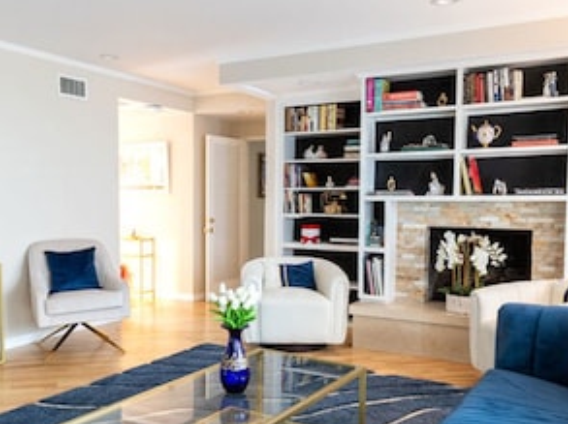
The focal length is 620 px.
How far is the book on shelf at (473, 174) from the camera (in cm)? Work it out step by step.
Opposite edges: (470, 157), (477, 194)
True size ≈ 28.6 cm
Apparent size = √((477 - 470)² + (194 - 157)²) = 38 px
Depth = focal length × true size / apparent size = 620 × 28.6 / 38 = 466.6 cm
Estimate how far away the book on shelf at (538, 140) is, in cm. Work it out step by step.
Opposite edges: (510, 142), (559, 140)
True size ≈ 35.8 cm
Apparent size = √((559 - 510)² + (142 - 140)²) = 49 px
Depth = focal length × true size / apparent size = 620 × 35.8 / 49 = 453.0 cm
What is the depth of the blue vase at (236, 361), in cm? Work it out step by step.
Opposite edges: (235, 329), (234, 394)
True size ≈ 28.5 cm
Apparent size = √((235 - 234)² + (394 - 329)²) = 65 px
Depth = focal length × true size / apparent size = 620 × 28.5 / 65 = 271.8 cm
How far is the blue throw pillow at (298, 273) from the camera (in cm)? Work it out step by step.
Opposite edges: (280, 275), (315, 275)
True size ≈ 28.5 cm
Apparent size = 315 - 280 = 35 px
Depth = focal length × true size / apparent size = 620 × 28.5 / 35 = 504.9 cm
